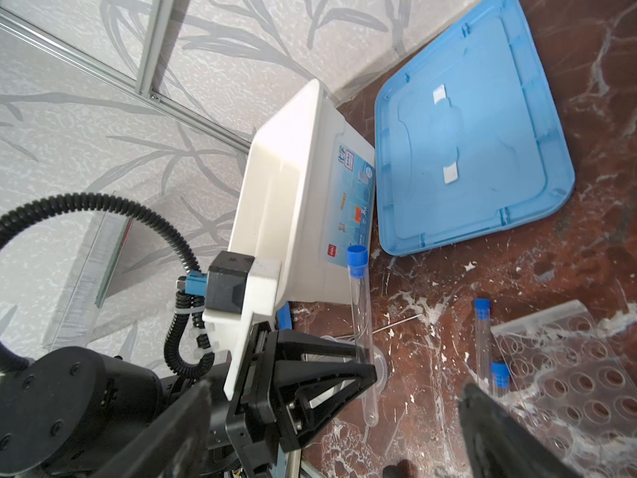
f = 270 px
Q1. If something were placed exactly halfway between the blue lid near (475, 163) and the blue-capped test tube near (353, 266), would it appear to the left of the blue lid?
A1. yes

Q2. If both were identical tools, which would look smaller to this wrist camera, the blue-capped test tube or the blue lid?
A2. the blue lid

Q3. If the camera panned left, would the blue lid's distance from the centre of the view grow?
A3. yes

Q4. If you convert top-origin pixel y to y-up coordinates using y' = height - y, which has the smaller y', the blue-capped test tube or the blue lid?
A4. the blue-capped test tube

Q5. Would `dist(the blue-capped test tube) > dist(the blue lid)` evaluate to true, with dist measured from the camera?
A5. no

